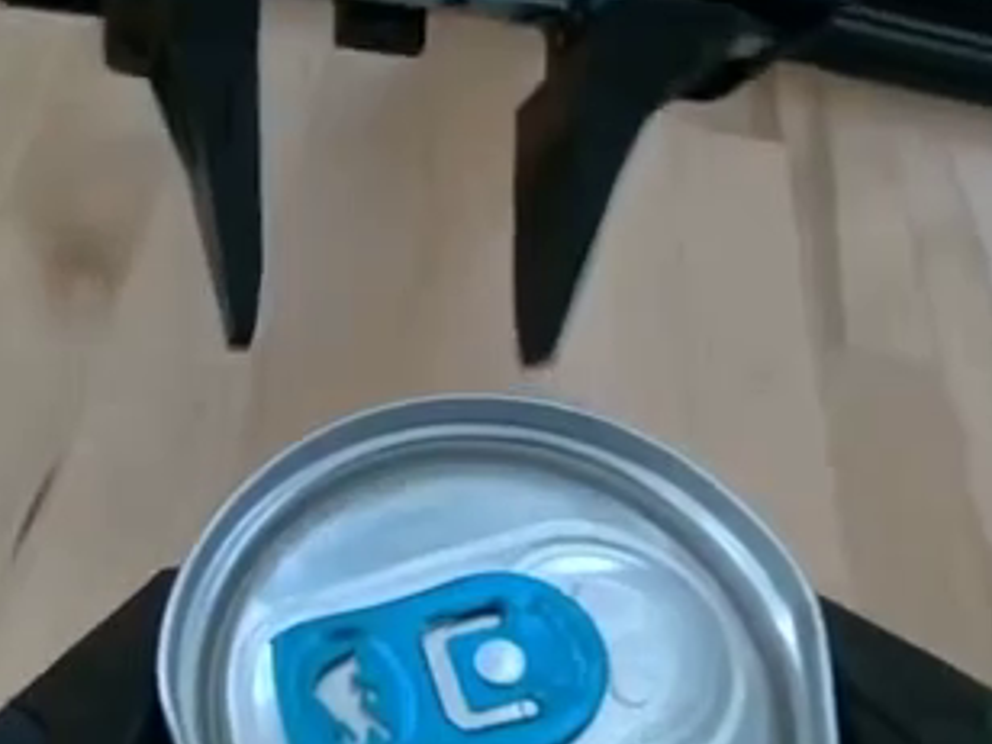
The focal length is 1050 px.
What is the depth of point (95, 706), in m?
0.076
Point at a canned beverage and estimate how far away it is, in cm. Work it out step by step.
Pixel: (500, 684)
Edges: (165, 713), (832, 713)
Size in the image = 832 - 165 = 667 px
Actual size ~ 5.0 cm
Depth = focal length * actual size / size in the image = 1050 * 5.0 / 667 = 7.9 cm
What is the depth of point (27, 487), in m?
0.286
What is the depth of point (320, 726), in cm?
7.9
